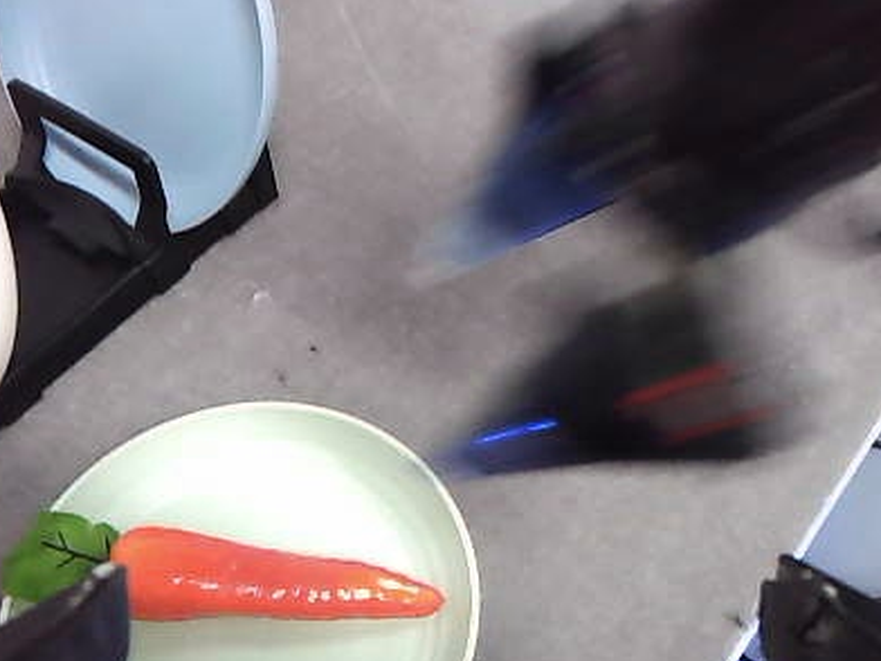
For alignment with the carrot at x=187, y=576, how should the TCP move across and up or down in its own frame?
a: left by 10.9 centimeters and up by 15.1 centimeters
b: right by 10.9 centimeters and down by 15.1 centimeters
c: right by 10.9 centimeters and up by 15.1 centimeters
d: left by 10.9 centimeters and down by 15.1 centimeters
d
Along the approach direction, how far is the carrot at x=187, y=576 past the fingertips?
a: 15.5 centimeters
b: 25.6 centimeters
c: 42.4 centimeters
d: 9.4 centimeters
b
